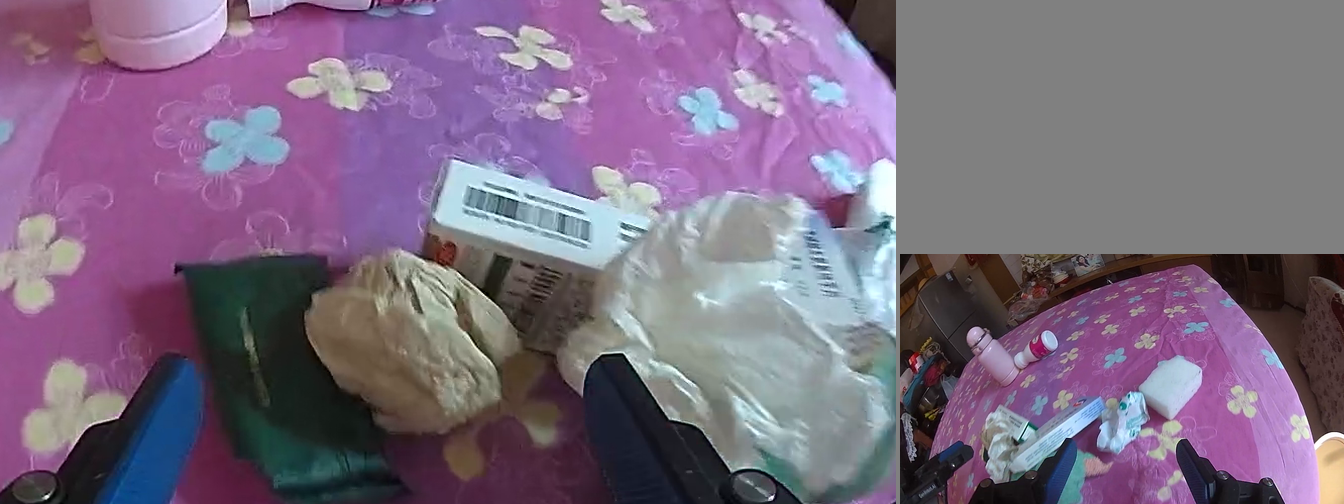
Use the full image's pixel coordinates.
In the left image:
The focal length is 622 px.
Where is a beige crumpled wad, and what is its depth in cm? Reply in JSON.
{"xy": [411, 342], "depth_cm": 14.4}
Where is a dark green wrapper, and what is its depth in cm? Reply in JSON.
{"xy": [279, 387], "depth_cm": 16.2}
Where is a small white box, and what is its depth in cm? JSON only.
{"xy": [522, 226], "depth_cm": 17.2}
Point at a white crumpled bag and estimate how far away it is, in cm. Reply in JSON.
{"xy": [743, 336], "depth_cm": 13.0}
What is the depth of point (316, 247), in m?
0.221
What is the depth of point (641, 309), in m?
0.147
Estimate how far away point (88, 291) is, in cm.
19.7
